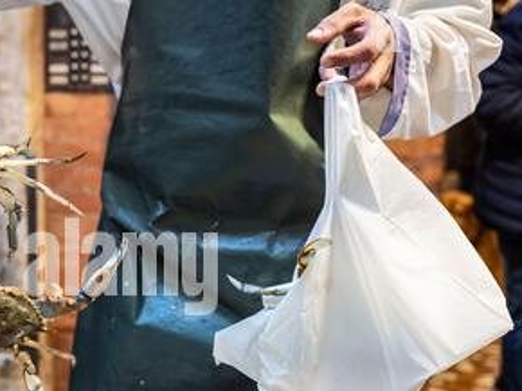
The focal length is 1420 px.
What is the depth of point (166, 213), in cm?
178.1
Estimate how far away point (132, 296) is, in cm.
179.8
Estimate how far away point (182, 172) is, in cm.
176.8
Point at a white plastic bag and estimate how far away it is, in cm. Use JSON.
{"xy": [366, 296], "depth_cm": 142.2}
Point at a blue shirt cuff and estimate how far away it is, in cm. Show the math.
Pixel: (398, 74)
Edge pixels: (387, 134), (402, 22)
Size in pixels = sqrt((402 - 387)^2 + (134 - 22)^2) = 113 px
True size: about 12.3 cm
Distance from the camera = focal length * true size / size in pixels = 1420 * 12.3 / 113 = 154.6 cm
